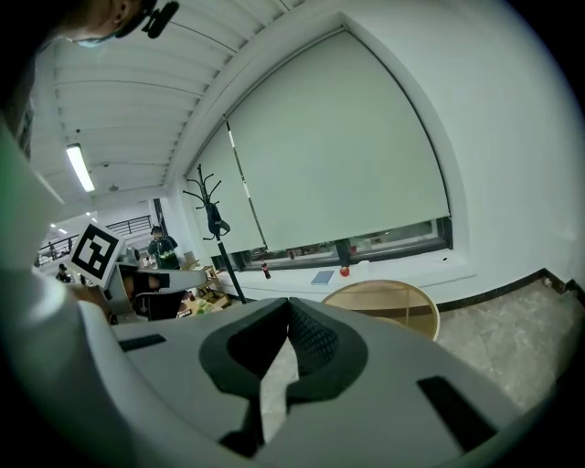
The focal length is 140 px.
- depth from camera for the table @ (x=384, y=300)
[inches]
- about 27.2 inches
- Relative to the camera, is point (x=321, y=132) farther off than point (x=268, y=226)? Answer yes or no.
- no
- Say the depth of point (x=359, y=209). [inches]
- about 38.5 inches
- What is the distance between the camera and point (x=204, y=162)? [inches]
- about 73.1 inches
